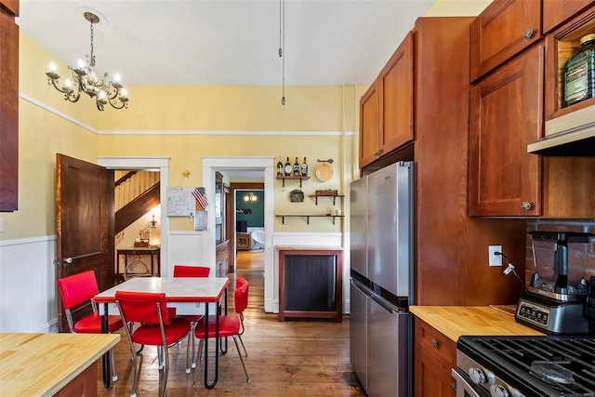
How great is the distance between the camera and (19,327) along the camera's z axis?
2719 mm

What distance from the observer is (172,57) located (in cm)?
328

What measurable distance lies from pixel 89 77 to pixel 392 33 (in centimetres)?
288

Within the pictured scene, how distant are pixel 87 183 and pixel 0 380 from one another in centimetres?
317

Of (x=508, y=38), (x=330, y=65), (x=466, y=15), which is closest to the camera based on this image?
(x=508, y=38)

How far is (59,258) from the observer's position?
3.01m

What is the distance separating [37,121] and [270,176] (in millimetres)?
2671

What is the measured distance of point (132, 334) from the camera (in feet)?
7.34

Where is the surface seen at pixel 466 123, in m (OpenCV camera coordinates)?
(0.98, -0.44, 1.60)

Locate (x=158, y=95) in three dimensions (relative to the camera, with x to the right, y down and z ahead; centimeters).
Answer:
(-202, -150, 401)

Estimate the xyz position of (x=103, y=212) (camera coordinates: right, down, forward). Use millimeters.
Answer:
(-2656, 191, 3781)

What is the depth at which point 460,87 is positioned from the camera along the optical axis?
1.61 metres

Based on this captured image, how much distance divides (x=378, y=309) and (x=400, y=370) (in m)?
0.36

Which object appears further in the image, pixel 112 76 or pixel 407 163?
pixel 112 76

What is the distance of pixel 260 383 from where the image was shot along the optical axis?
234 centimetres

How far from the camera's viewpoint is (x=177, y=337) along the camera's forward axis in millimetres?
2176

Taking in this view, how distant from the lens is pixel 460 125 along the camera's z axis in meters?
1.60

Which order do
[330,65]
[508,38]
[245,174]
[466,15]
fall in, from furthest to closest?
[245,174] → [330,65] → [466,15] → [508,38]

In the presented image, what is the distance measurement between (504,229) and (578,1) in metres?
1.09

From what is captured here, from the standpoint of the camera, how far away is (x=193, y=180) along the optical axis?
4.02m

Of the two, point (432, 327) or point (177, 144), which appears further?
point (177, 144)

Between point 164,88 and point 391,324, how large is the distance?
416cm

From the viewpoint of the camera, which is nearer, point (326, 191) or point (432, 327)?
point (432, 327)
